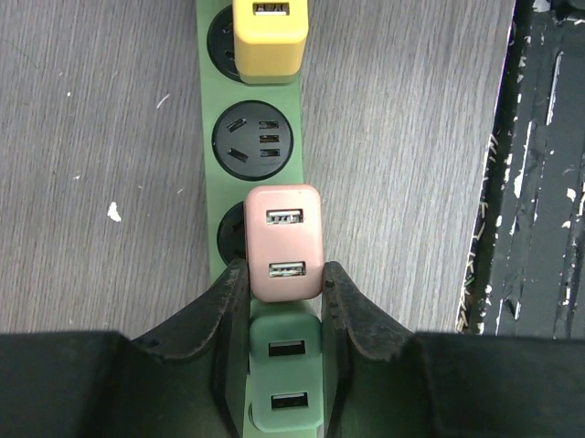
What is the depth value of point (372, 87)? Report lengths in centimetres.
Point (372, 87) sits about 21.0 cm away.
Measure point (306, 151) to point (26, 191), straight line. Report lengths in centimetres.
Roughly 15.1 cm in a straight line.
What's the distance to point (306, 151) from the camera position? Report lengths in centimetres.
20.9 cm or so.
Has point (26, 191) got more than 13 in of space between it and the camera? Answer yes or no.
no
